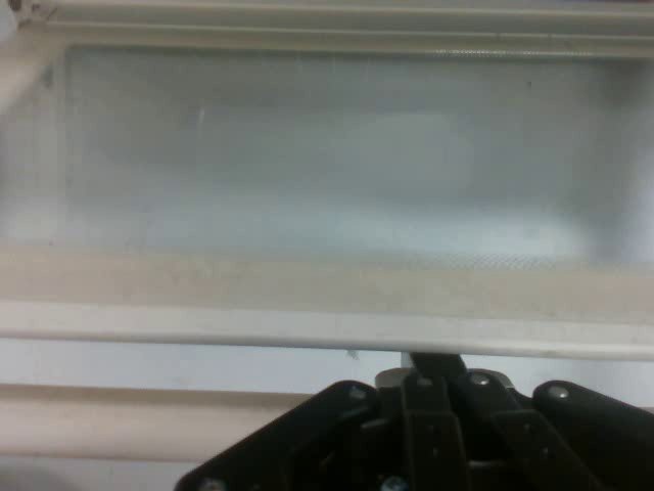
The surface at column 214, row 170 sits 36.3 cm from the camera.
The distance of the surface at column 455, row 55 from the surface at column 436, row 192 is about 9.1 cm.
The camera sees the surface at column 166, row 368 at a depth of 33.0 cm.
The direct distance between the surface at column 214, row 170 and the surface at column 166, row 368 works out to 11.6 cm.
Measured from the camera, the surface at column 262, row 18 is 34.4 cm away.
